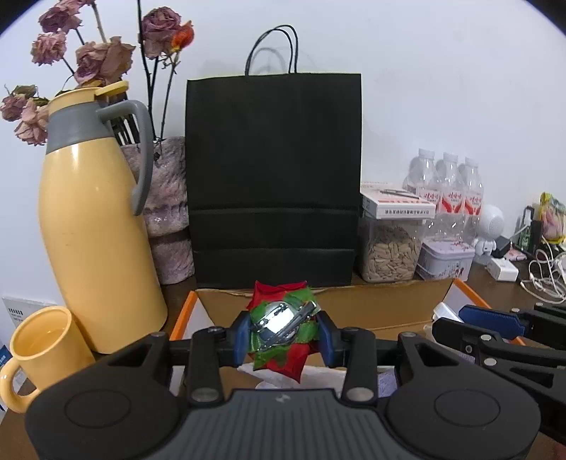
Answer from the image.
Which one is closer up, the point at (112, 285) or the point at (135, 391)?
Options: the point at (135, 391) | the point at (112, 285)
the point at (135, 391)

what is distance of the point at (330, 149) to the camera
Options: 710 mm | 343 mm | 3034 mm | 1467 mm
343 mm

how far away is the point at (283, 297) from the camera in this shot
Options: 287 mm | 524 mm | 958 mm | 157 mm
157 mm

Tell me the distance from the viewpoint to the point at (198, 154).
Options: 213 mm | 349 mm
349 mm

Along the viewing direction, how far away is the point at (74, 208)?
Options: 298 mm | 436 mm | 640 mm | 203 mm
203 mm

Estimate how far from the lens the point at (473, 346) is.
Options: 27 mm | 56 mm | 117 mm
117 mm

